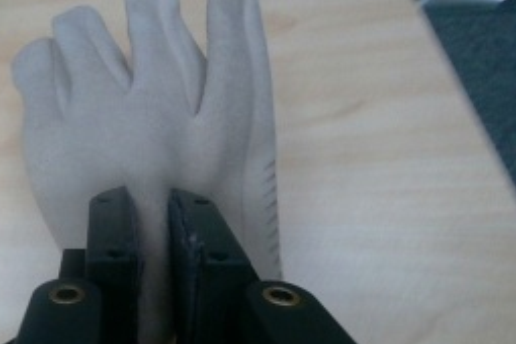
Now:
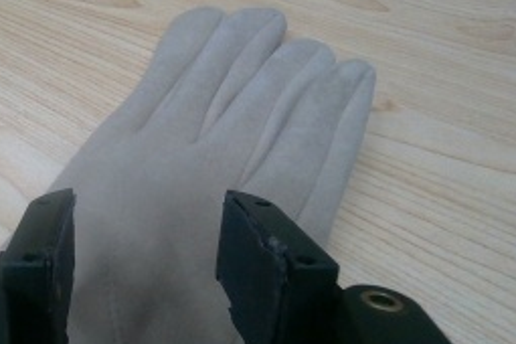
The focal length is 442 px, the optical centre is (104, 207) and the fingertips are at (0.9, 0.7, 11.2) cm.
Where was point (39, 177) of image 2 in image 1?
[2, 323]
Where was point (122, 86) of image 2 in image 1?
[19, 207]
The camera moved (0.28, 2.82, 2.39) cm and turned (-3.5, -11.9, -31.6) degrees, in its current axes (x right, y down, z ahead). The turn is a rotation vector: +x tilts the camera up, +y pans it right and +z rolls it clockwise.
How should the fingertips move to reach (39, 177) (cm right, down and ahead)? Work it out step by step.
In image 1: (2, 323)
Lens distortion: small
Corrected for the turn = (2, 323) rotated by (3.5, 11.9, 31.6) degrees = (56, 249)
Parallax in y = 249 - 177 = 72 px
Pixels from centre = 249 - 207 = 42 px
Depth = (focal length * move down - pixels from centre * move ahead) / parallax = (442 * 2.82 - 42 * 2.39) / 72 = (1246.44 - 100.38) / 72 = 1146.06 / 72 = 15.9 cm
Right of the camera = (x - centre x) * depth / focal length = (39 - 104) * 15.9 / 442 = -2.3 cm
Down from the camera = (y - centre y) * depth / focal length = (177 - 207) * 15.9 / 442 = -1.1 cm
From the fingertips = (right, down, depth) - fingertips = (-2.3, -1.1, 15.9) - (0.9, 0.7, 11.2) = (-3.2, -1.8, 4.7) cm
Would the fingertips close on that exact spot? no
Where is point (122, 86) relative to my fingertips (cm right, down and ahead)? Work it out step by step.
In image 1: (19, 207)
Lens distortion: small
Corrected for the turn = (19, 207) rotated by (3.5, 11.9, 31.6) degrees = (127, 162)
Parallax in y = 162 - 86 = 76 px
Pixels from centre = 162 - 207 = -45 px
Depth = (focal length * move down - pixels from centre * move ahead) / parallax = (442 * 2.82 - (-45) * 2.39) / 76 = (1246.44 - (-107.55)) / 76 = 1353.99 / 76 = 17.8 cm
Right of the camera = (x - centre x) * depth / focal length = (122 - 104) * 17.8 / 442 = 0.7 cm
Down from the camera = (y - centre y) * depth / focal length = (86 - 207) * 17.8 / 442 = -4.9 cm
From the fingertips = (right, down, depth) - fingertips = (0.7, -4.9, 17.8) - (0.9, 0.7, 11.2) = (-0.2, -5.6, 6.6) cm
Would the fingertips close on that exact spot? no
